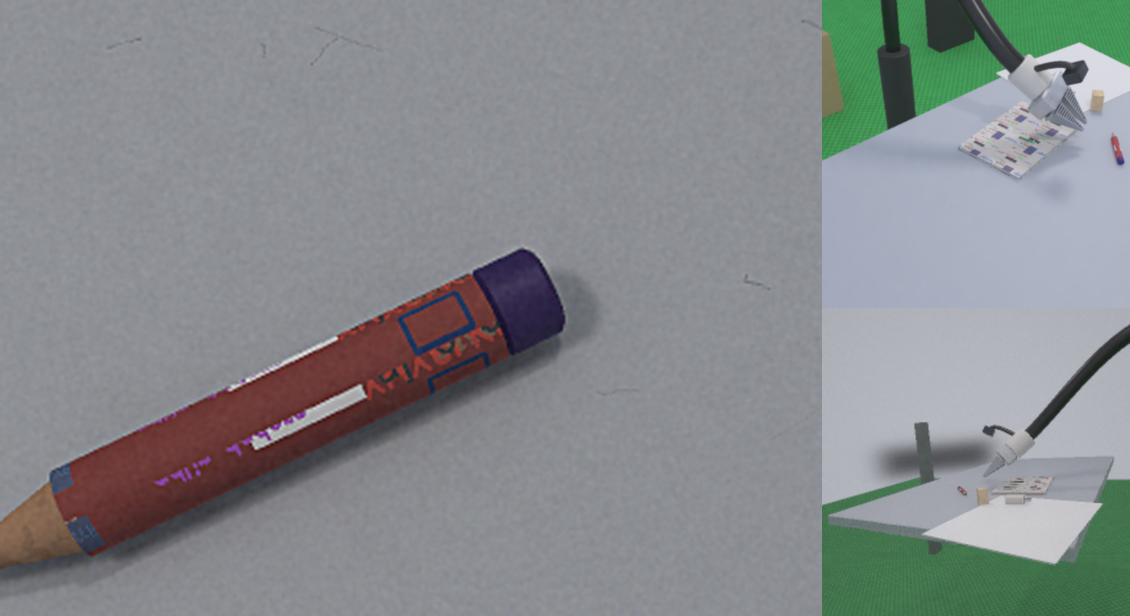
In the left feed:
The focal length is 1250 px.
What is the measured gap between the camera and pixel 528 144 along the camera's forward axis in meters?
0.221

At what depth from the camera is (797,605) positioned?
171 mm

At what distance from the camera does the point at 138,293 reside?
219 millimetres

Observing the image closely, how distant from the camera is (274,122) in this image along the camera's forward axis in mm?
234

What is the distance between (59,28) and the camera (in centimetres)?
25.8

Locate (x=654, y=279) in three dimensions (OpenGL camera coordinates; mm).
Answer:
(39, 4, -202)

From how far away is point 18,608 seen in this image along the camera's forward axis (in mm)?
191

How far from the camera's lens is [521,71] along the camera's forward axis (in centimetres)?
23.1

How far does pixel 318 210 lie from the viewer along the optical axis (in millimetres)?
222

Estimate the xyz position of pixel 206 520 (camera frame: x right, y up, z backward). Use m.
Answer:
(-0.032, -0.033, -0.194)

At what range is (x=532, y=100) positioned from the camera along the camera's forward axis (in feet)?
0.743
